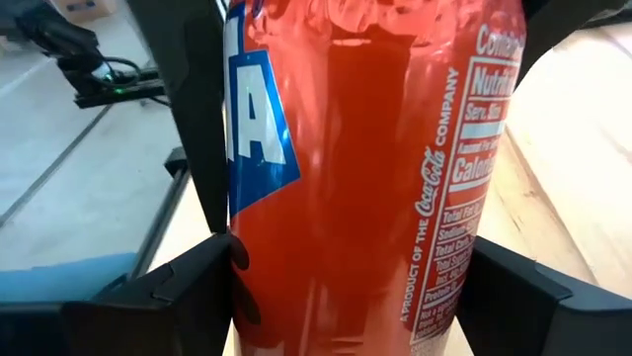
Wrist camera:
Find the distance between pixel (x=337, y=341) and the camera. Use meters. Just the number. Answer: 0.070
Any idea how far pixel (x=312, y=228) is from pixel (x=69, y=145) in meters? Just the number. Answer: 2.753
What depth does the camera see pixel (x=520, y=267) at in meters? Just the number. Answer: 0.072
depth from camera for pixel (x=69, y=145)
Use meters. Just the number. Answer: 2.216
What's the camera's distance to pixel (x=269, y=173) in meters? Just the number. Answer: 0.063
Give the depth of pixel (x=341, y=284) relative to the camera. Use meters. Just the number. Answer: 0.065
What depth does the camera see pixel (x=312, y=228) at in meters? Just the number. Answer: 0.063
